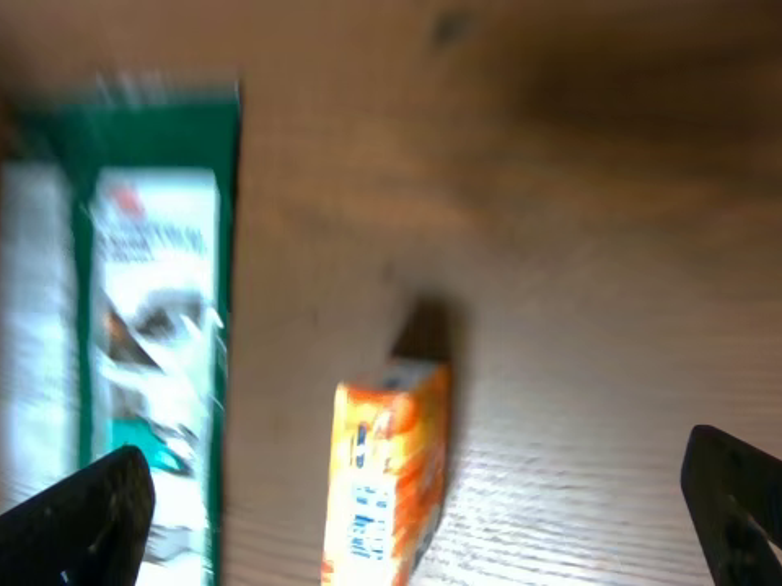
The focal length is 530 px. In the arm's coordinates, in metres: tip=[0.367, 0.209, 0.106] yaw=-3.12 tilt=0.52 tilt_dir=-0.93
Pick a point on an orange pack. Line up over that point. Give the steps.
Orange pack: pixel (388, 446)
Going straight down, the gripper lands at: (498, 378)
Offset right in the picture ~ -0.026 m
Offset up in the picture ~ -0.014 m
Picture right, in the arm's axes = (cos(yaw), sin(yaw)) = (cos(-3.12), sin(-3.12)) = (-1.000, -0.022)
Picture up, in the arm's axes = (-sin(yaw), cos(yaw)) = (0.022, -1.000)
Move = offset right * picture right + offset up * picture up = -0.026 * (-1.000, -0.022) + (-0.014) * (0.022, -1.000) = (0.026, 0.015) m
New position = tip + move = (0.367, 0.209) + (0.026, 0.015) = (0.393, 0.224) m
Length of the move = sqrt(0.026**2 + 0.015**2) = 0.030 m
Lined up before moving (within 0.02 m)? 0.030 >= 0.02, so no
